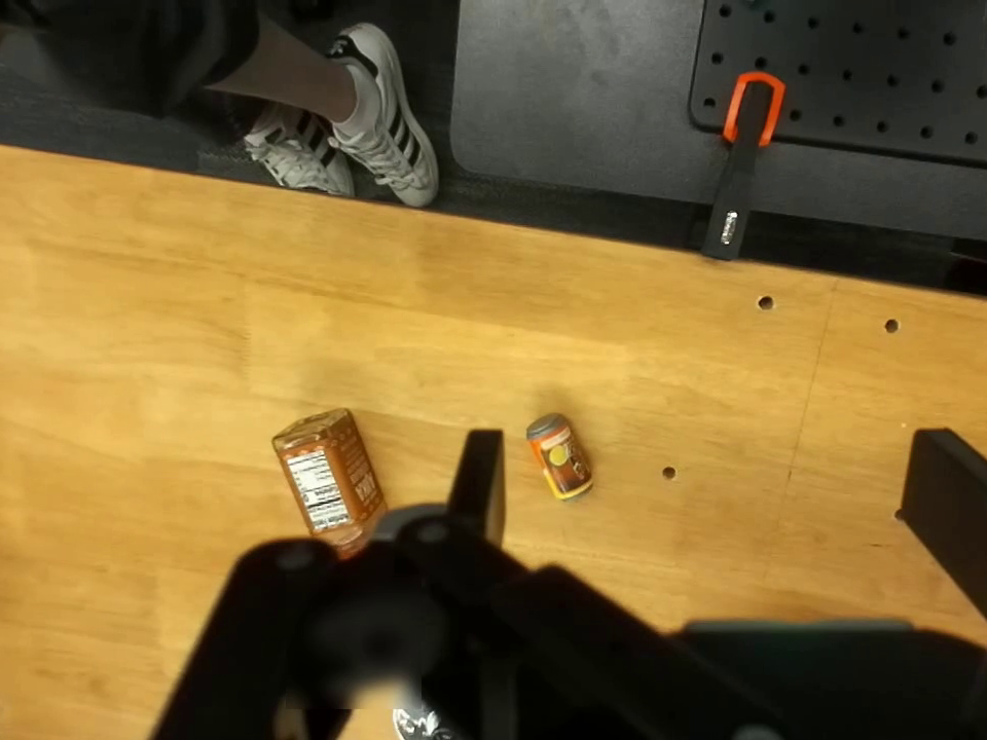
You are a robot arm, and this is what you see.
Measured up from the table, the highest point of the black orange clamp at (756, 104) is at 1.9 cm.
